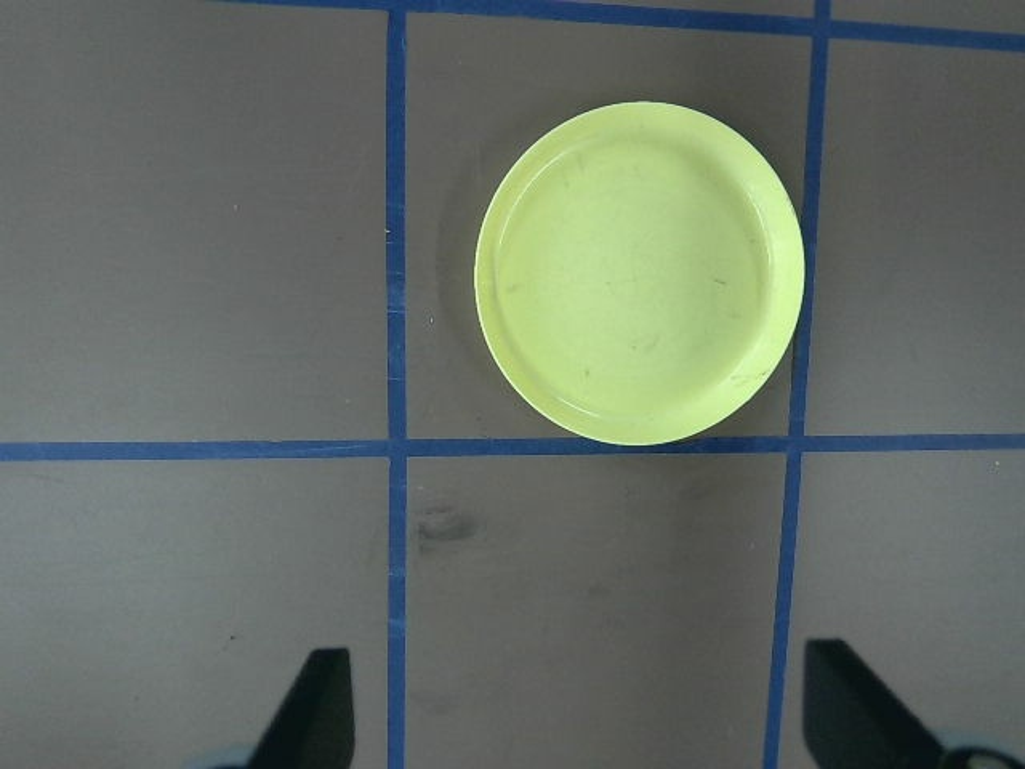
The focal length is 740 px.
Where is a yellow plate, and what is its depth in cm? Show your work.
Location: (638, 273)
Endpoints: (639, 103), (639, 442)
Size in pixels = 442 - 103 = 339 px
Real size ≈ 18.6 cm
Depth = focal length * real size / size in pixels = 740 * 18.6 / 339 = 40.6 cm
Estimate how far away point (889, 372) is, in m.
0.45
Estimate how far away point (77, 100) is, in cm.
37.4
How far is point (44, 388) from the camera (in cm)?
39.1
